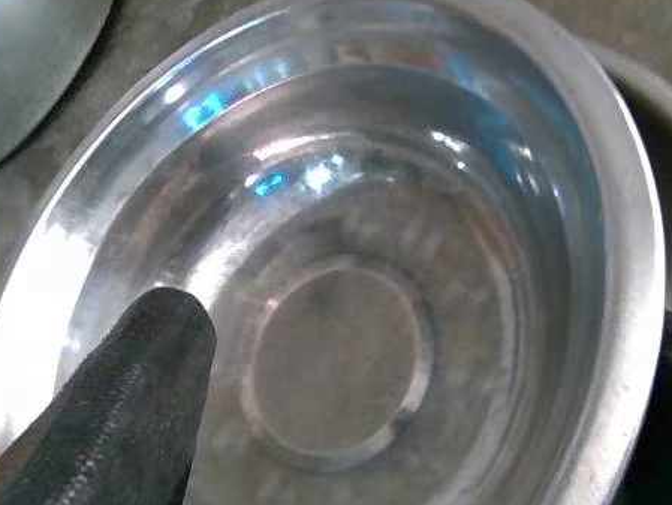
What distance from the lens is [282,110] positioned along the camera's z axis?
0.514ft

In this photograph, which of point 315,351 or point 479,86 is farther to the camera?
point 315,351

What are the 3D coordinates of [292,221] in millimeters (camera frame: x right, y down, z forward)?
(-12, -8, 164)

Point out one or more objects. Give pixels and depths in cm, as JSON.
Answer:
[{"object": "top bowl", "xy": [338, 358], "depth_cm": 14.8}]

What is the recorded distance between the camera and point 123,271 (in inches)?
6.66

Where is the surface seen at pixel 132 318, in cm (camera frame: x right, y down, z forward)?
(-2.9, 0.9, 8.6)

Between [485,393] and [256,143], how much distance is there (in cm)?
8.7

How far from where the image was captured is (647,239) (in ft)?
0.249

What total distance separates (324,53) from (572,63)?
66mm

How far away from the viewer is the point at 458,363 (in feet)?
0.420

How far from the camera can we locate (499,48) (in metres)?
0.109

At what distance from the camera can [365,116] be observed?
0.148 meters

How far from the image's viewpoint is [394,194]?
0.150 m

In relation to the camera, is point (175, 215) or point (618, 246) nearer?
point (618, 246)

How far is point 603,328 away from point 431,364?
62 millimetres

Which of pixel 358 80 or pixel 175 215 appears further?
pixel 175 215

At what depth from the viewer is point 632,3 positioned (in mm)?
163

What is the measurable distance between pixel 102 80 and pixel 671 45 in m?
0.274
